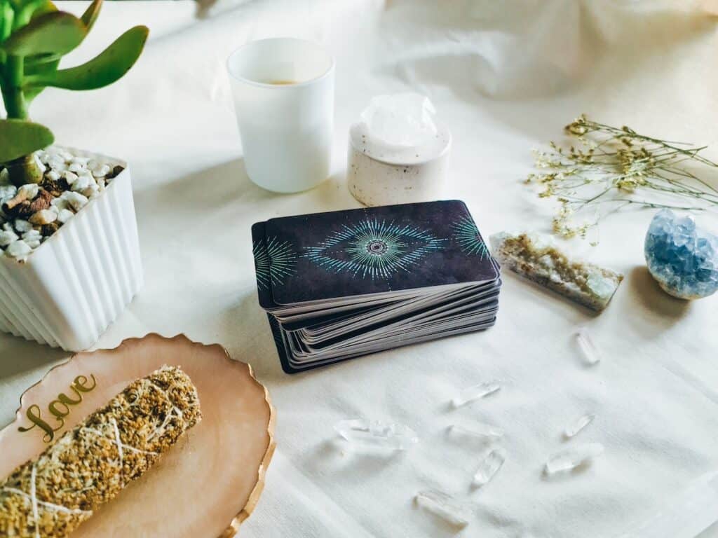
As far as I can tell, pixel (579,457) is 45.5 centimeters from the camera.
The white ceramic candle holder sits 54.0 centimeters from the camera.
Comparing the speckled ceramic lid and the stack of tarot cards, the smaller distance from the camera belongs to the stack of tarot cards.
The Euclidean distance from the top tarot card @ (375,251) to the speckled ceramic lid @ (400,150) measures 8.4 centimeters.
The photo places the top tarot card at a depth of 49.0 centimeters.
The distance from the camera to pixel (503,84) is 68.4 centimeters.
